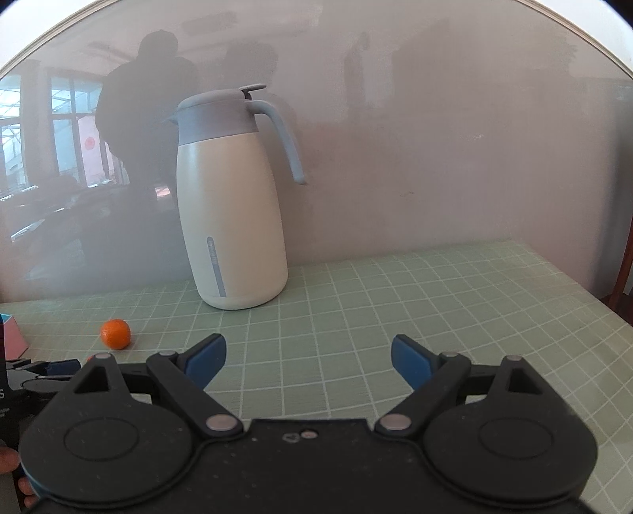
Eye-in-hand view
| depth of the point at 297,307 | 36.8 centimetres |
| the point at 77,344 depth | 31.1 centimetres |
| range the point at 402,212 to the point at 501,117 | 28.4 centimetres |
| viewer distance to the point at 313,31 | 34.4 centimetres |
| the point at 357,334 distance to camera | 31.1 centimetres |
